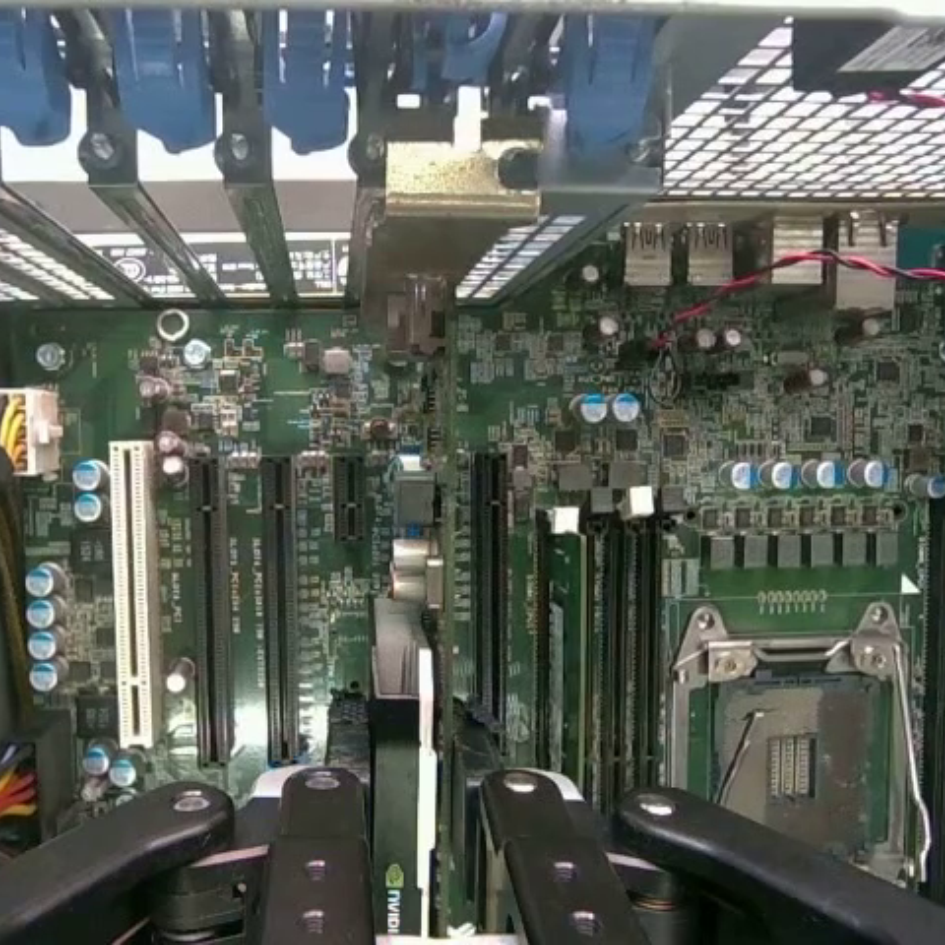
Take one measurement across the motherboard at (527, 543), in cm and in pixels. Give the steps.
Real size ≈ 27.4 cm
Edge pixels: (27, 508), (926, 572)
Size in pixels = √((926 - 27)² + (572 - 508)²) = 901 px
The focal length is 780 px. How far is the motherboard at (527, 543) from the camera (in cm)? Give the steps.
Depth = focal length · real size / size in pixels = 780 · 27.4 / 901 = 23.7 cm
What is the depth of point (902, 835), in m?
0.241
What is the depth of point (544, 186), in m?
0.119
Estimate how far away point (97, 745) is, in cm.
22.3
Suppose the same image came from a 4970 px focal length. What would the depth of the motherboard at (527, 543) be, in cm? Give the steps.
Depth = focal length · real size / size in pixels = 4970 · 27.4 / 901 = 151.1 cm
